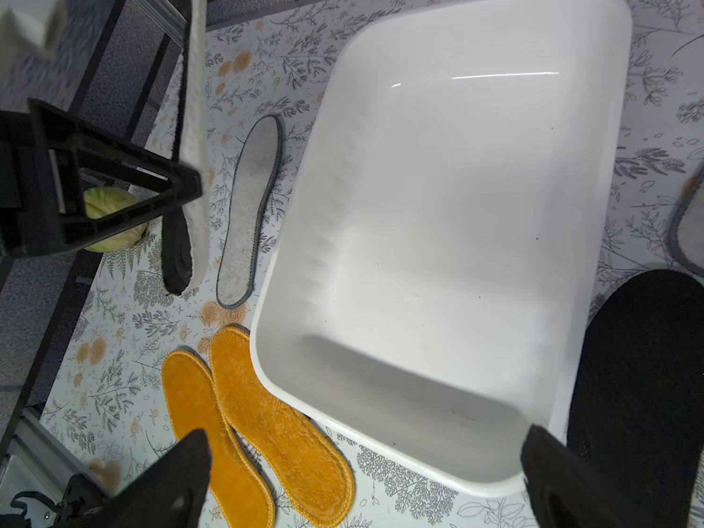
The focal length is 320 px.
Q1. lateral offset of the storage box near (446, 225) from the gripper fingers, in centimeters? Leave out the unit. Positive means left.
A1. -7.9

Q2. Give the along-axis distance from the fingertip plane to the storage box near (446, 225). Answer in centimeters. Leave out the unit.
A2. 22.8

